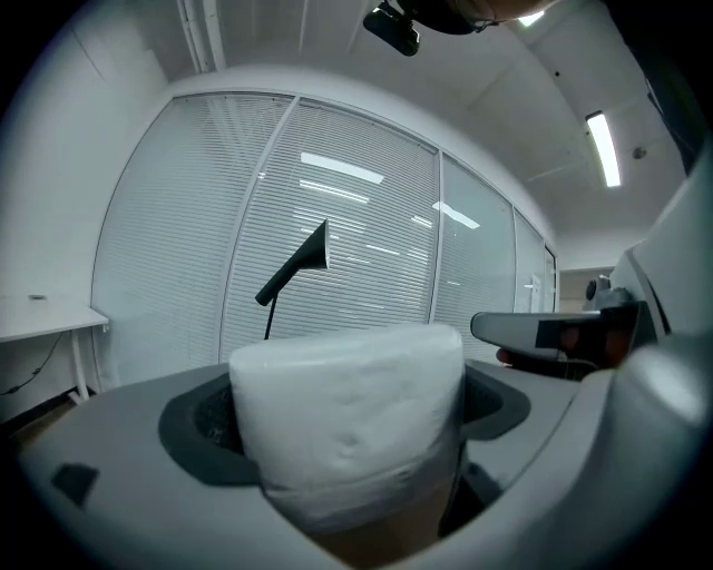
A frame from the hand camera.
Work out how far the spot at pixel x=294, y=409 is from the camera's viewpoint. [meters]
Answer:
The camera is 0.061 meters from the spot at pixel x=294, y=409.
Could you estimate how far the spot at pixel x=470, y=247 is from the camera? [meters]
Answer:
Roughly 1.023 meters from the viewpoint.
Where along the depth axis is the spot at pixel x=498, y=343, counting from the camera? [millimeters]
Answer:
110 millimeters.
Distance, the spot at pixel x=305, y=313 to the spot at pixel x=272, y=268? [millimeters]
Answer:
Estimated: 242 millimeters.
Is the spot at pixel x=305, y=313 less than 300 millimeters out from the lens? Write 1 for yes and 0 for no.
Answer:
0
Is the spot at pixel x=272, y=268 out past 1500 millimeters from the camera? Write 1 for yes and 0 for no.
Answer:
0
